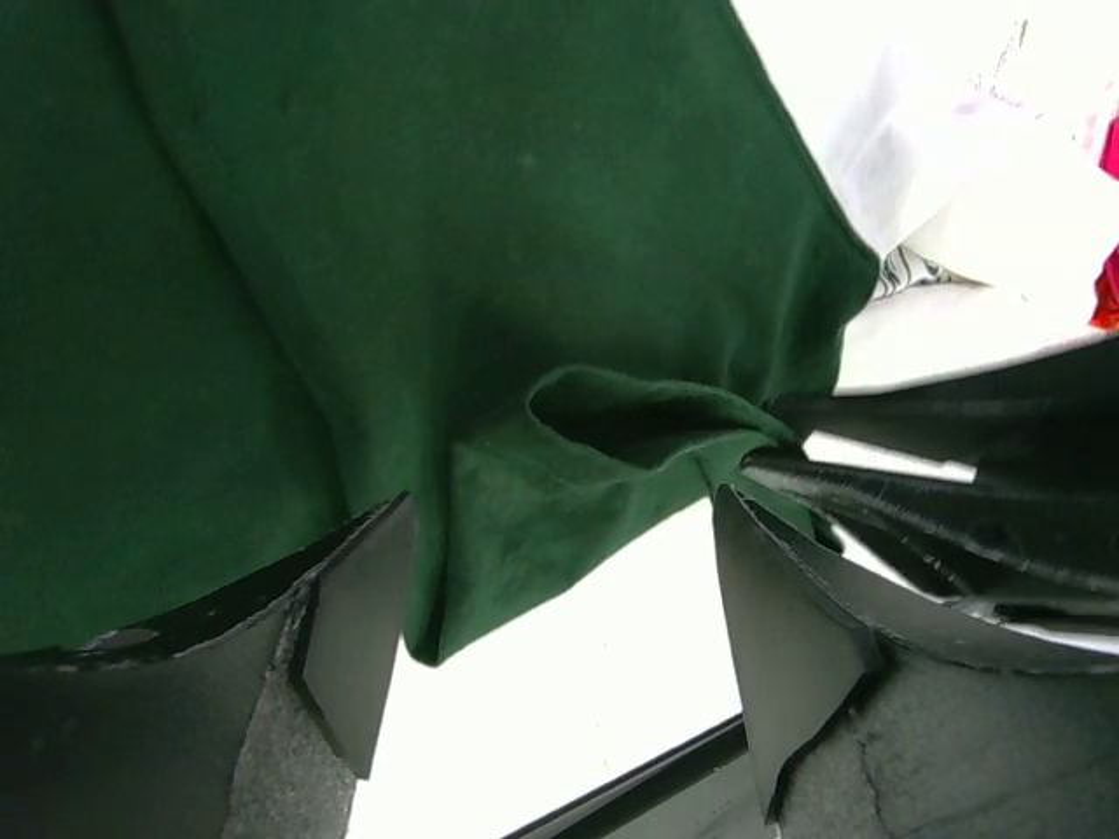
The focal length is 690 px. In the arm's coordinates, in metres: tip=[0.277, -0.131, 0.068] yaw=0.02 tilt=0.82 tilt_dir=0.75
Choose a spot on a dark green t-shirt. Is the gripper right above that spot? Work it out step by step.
Dark green t-shirt: at (495, 261)
Spot straight below the gripper: (478, 457)
Error right in the image ≈ 0.015 m
Error up in the image ≈ 0.047 m
Image right, in the arm's axes = (cos(yaw), sin(yaw)) = (cos(0.02), sin(0.02)) = (1.000, 0.020)
Image up, in the arm's axes = (-sin(yaw), cos(yaw)) = (-0.020, 1.000)
Move = error right * image right + error up * image up = 0.015 * (1.000, 0.020) + 0.047 * (-0.020, 1.000) = (0.014, 0.047) m
Target = tip + move = (0.277, -0.131) + (0.014, 0.047) = (0.291, -0.084) m
Length of the move = sqrt(0.014^2 + 0.047^2) = 0.049 m
Lined up (within 0.02 m)? 0.049 >= 0.02, so no
